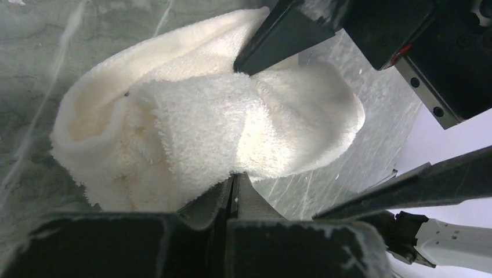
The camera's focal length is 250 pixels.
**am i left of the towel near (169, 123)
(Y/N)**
N

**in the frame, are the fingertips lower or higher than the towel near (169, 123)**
lower

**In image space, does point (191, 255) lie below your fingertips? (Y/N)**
Y

